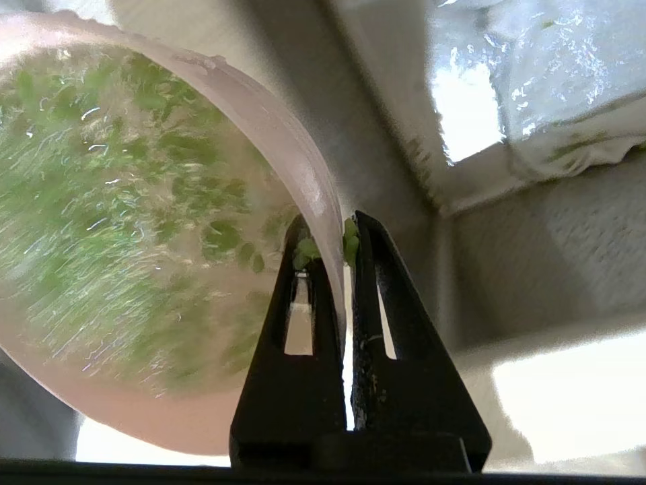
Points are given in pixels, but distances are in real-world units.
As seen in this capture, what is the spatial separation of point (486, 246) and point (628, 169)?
0.457 feet

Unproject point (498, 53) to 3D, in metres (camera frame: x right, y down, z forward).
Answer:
(0.160, -0.173, 0.406)

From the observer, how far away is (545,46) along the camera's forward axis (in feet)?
1.29

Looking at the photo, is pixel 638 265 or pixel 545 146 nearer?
pixel 638 265

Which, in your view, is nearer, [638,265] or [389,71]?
[638,265]

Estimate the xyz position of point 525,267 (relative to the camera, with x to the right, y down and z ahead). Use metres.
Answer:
(0.171, 0.021, 0.376)

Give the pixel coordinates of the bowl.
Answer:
(87,221)

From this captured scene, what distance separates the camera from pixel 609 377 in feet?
0.95

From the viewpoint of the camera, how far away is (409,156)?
47.4cm

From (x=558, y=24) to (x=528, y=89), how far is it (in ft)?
0.18

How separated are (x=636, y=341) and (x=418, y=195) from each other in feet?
0.84

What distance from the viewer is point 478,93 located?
430 mm

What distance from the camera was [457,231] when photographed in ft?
1.52

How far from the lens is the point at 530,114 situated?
1.397 feet

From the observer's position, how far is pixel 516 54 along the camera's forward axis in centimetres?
40.2

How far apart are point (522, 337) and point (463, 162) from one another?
0.694ft

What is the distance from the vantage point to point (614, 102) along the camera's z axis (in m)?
0.41
